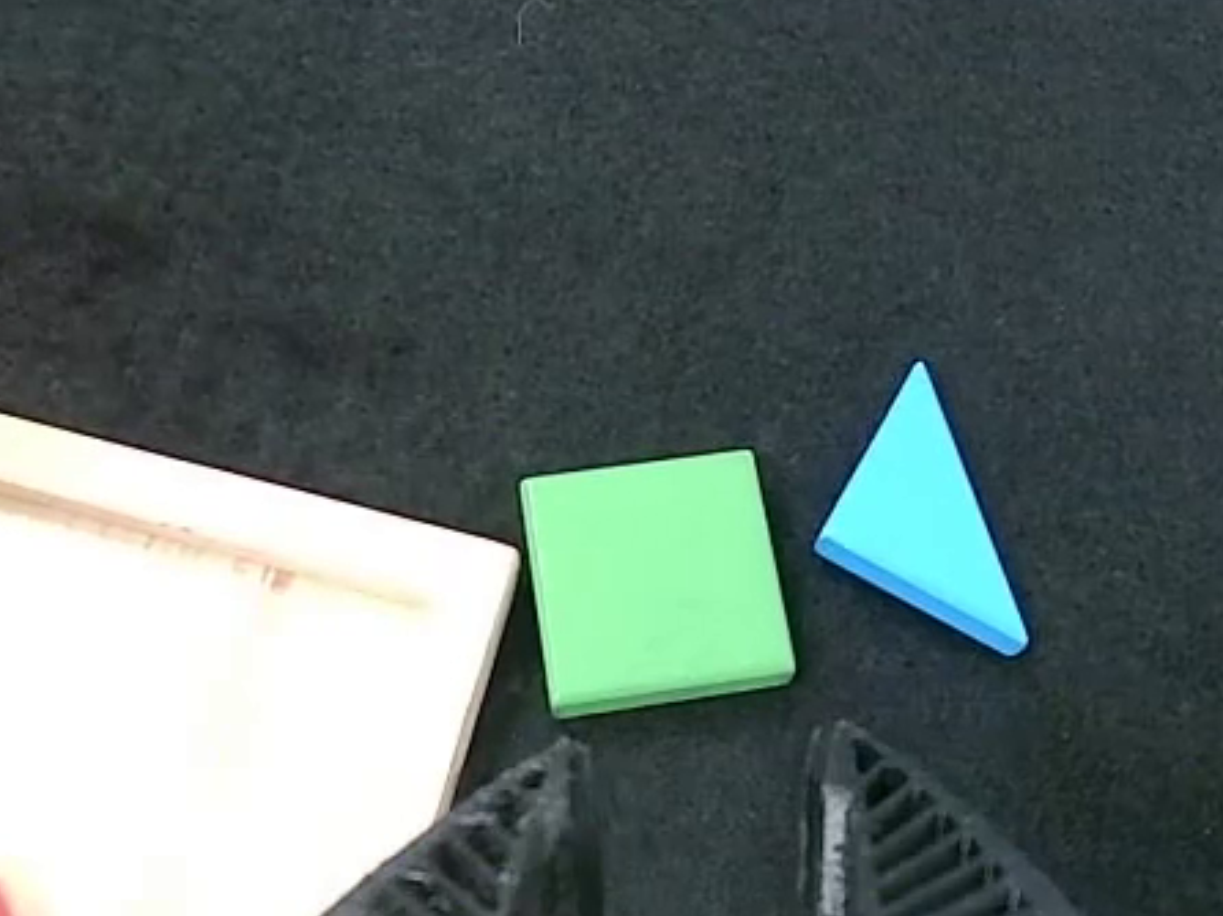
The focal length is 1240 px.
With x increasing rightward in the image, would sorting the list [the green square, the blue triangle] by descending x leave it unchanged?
No.
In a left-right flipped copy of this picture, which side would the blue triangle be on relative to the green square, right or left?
Left.
